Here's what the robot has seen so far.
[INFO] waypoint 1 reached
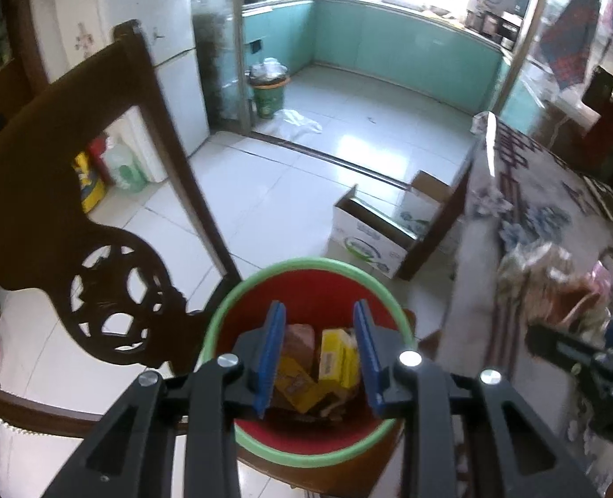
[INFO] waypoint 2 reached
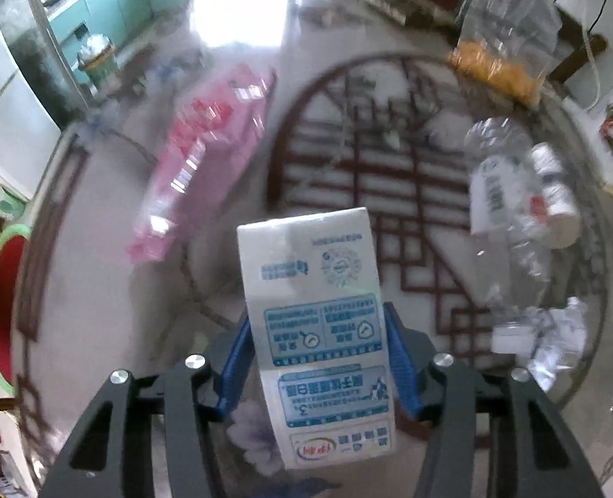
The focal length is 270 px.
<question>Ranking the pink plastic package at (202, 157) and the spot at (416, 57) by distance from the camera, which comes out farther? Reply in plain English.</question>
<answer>Out of the pink plastic package at (202, 157) and the spot at (416, 57), the one further from the camera is the spot at (416, 57).</answer>
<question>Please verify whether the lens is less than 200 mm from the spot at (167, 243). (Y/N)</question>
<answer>Y</answer>
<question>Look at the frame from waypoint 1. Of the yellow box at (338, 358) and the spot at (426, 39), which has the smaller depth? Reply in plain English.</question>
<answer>Weighing the yellow box at (338, 358) against the spot at (426, 39) for camera distance, the nearer is the yellow box at (338, 358).</answer>
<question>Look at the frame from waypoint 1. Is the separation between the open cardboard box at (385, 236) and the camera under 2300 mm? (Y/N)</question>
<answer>Y</answer>
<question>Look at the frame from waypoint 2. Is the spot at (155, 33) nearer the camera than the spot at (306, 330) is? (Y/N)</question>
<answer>N</answer>
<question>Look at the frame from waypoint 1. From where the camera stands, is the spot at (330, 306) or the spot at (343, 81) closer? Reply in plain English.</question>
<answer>Of the spot at (330, 306) and the spot at (343, 81), the one in front from the camera's view is the spot at (330, 306).</answer>
